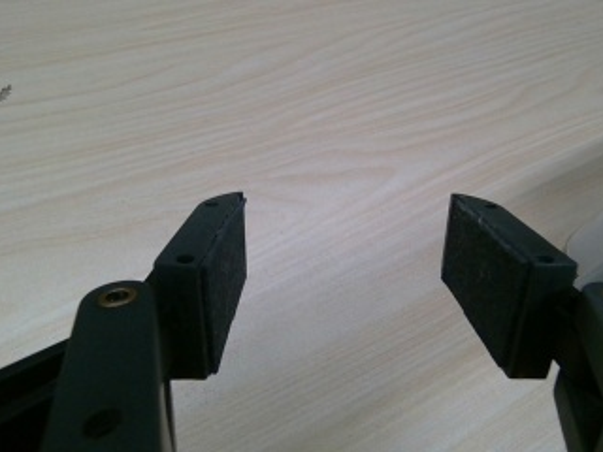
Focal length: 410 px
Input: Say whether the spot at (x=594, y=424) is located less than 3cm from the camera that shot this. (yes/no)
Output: no
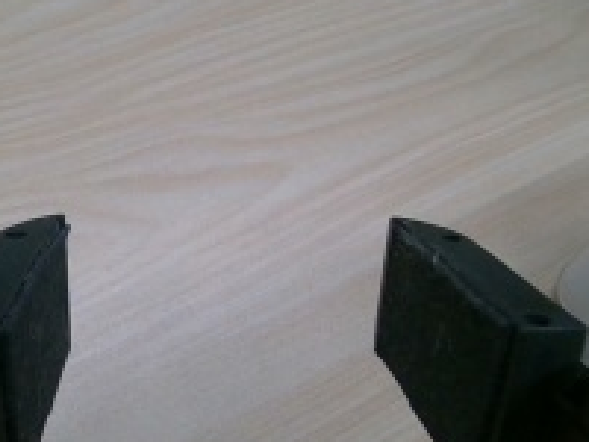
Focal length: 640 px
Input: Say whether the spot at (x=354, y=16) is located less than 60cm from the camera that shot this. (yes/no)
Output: yes
